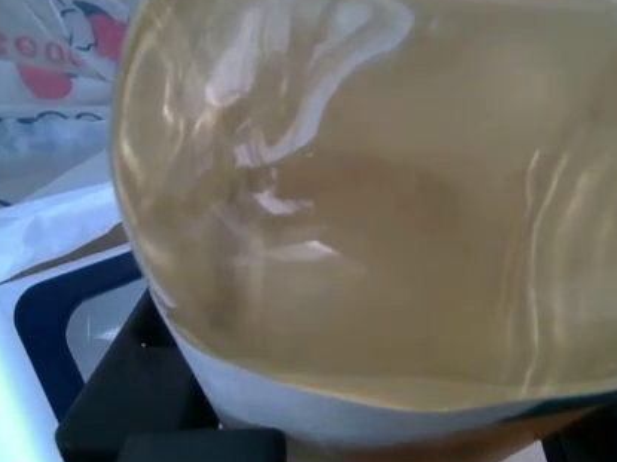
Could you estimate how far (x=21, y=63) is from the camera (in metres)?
0.240

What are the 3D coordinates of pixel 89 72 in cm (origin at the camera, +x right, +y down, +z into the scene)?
(-12.1, -8.9, 26.8)

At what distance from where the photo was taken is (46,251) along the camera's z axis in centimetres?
15.7

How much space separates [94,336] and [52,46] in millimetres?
175

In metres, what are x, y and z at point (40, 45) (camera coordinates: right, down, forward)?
(-0.140, -0.097, 0.251)

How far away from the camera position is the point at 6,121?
21.8 cm

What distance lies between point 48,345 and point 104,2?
22.7 centimetres

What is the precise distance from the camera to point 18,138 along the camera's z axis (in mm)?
216

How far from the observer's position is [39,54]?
24.9 centimetres

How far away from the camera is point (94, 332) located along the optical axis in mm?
163

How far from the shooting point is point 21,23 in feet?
0.812

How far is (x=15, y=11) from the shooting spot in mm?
247

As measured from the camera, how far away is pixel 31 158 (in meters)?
0.212

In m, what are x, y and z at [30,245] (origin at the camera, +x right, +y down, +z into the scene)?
(-0.088, 0.005, 0.154)
